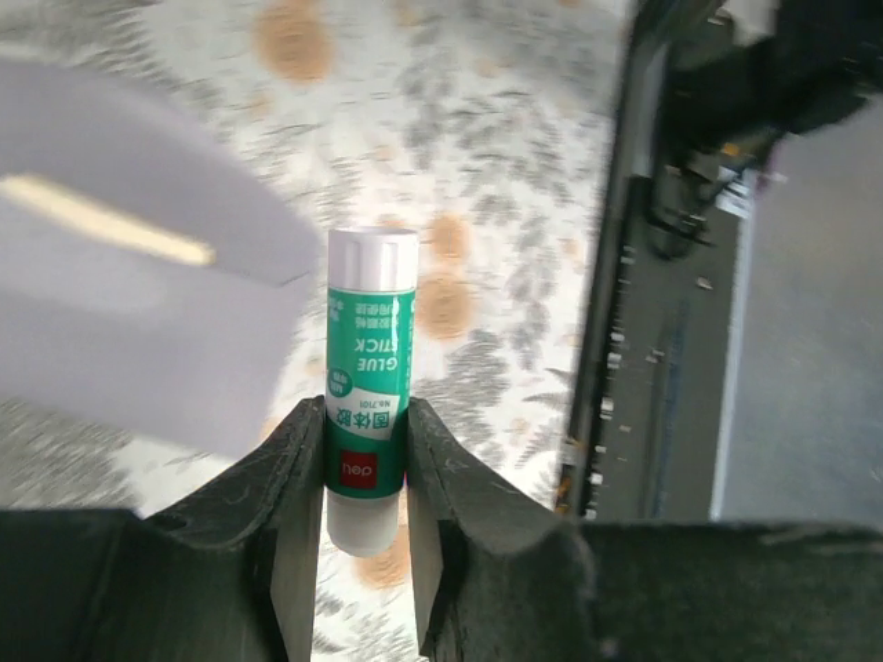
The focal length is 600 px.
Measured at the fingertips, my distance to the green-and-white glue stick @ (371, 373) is 0.026 metres.
